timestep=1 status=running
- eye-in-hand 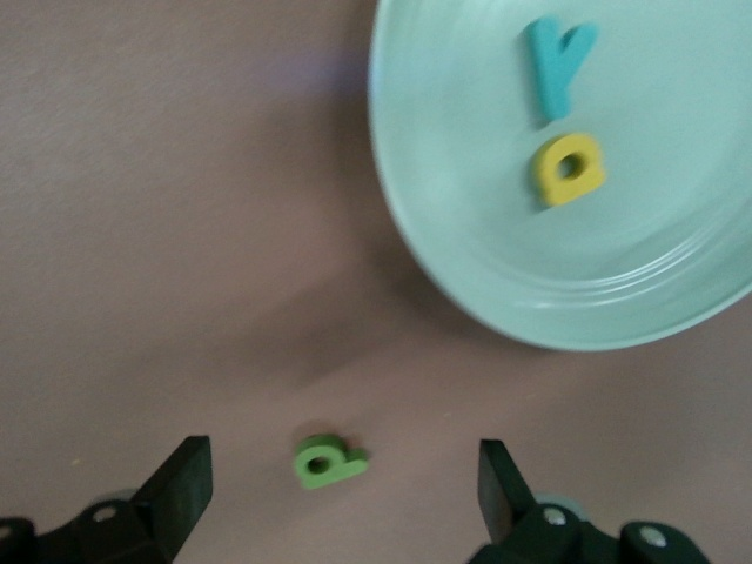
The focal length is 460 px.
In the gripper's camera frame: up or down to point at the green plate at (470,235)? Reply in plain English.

Shift up, then it points at the green plate at (470,235).

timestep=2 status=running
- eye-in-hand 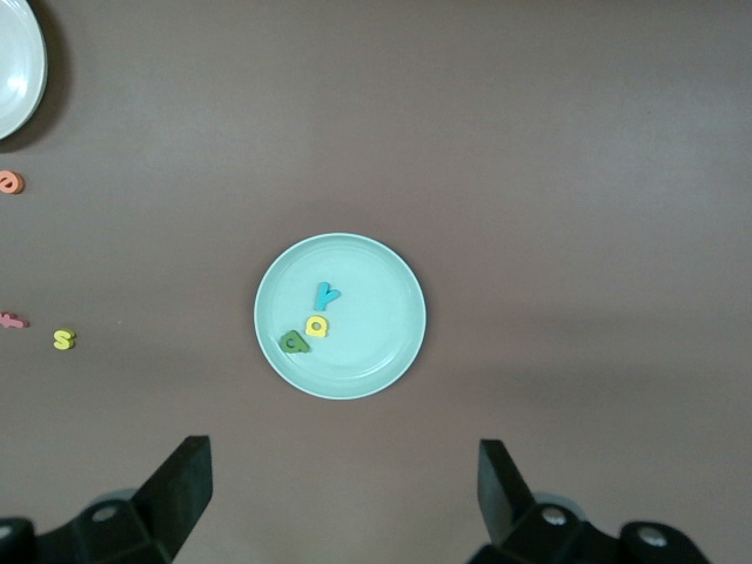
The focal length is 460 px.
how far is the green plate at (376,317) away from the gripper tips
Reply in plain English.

roughly 38.2cm

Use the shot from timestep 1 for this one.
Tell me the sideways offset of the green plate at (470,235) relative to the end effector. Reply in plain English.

4.7cm to the right or so.

